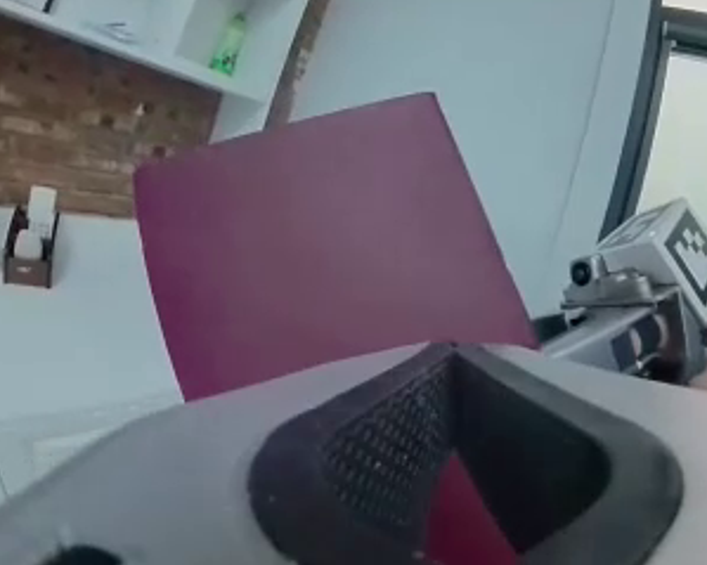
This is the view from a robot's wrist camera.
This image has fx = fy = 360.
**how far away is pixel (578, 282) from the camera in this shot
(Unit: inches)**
about 9.2 inches

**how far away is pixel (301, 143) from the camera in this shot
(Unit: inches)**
about 7.5 inches

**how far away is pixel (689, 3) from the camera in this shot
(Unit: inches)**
about 23.3 inches

